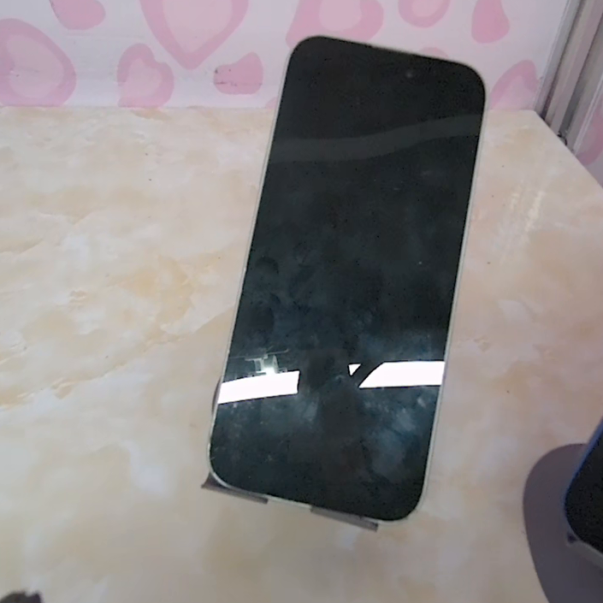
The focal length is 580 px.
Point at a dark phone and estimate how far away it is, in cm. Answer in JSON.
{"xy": [328, 392], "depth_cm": 18.6}
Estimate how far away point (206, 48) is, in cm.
41.8
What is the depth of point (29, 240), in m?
0.291
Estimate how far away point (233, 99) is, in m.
0.446
